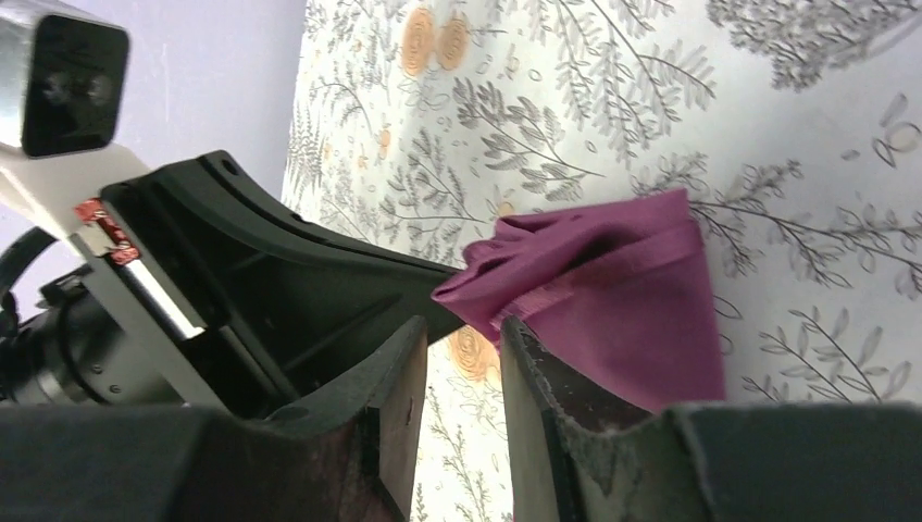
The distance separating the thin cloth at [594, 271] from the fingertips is 4.4 centimetres.
